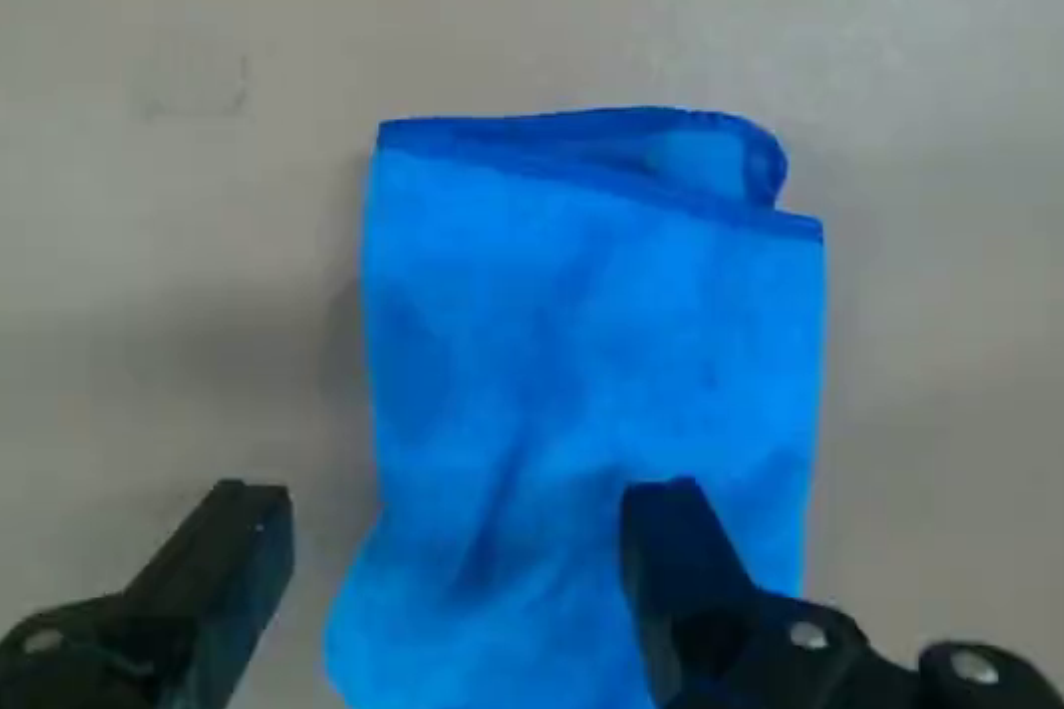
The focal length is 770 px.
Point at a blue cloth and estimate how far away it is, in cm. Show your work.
Pixel: (582, 405)
Opposite edges: (374, 402), (814, 443)
Apparent span = √((814 - 374)² + (443 - 402)²) = 442 px
Physical span ≈ 9.8 cm
Distance from the camera = focal length × physical span / apparent span = 770 × 9.8 / 442 = 17.1 cm
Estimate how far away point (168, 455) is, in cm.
21.2
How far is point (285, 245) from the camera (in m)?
0.206
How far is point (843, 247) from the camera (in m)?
0.199
